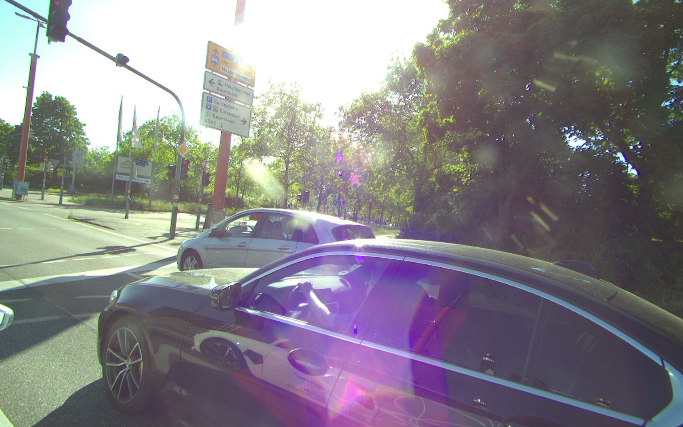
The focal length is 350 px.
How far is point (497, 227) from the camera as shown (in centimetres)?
1517

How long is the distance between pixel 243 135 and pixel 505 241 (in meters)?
11.0

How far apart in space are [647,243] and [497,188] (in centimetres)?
509

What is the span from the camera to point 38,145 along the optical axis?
51.2 metres

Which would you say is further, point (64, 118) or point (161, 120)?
point (64, 118)

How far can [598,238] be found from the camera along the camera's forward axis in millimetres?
12336

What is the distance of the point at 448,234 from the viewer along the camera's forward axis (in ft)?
50.6

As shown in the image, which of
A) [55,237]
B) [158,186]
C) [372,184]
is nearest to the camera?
[55,237]

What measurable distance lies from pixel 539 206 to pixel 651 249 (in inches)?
230

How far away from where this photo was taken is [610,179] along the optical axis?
36.7ft

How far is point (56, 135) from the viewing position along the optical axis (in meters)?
50.5

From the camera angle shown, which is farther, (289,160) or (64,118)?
(64,118)

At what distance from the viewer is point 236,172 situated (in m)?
53.2

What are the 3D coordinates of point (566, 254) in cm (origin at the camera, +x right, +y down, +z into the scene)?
(772, 107, 1215)

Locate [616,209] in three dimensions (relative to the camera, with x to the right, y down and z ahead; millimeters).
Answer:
(10682, -526, 13718)

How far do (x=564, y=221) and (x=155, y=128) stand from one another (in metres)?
40.4

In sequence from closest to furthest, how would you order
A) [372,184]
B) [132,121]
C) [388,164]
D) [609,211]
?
[609,211] → [388,164] → [372,184] → [132,121]

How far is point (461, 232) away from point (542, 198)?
396cm

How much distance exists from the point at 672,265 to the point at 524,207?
6.55m

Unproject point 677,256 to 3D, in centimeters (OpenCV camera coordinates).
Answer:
(1001, 97, 1050)

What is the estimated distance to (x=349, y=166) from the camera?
104 ft

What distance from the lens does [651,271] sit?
34.8ft

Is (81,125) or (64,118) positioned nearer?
(64,118)
